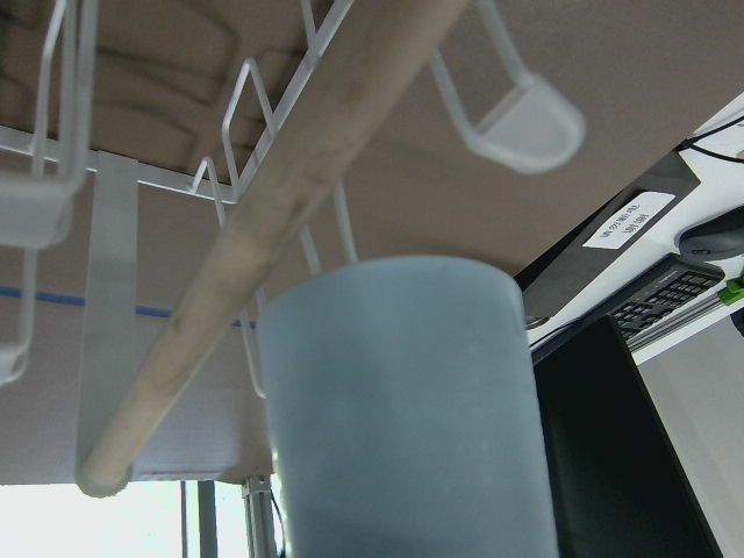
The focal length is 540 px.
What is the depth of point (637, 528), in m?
0.454
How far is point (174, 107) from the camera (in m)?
0.271
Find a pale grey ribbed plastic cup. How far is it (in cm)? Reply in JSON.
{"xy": [401, 400], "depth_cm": 11.0}
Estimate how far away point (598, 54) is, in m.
0.301
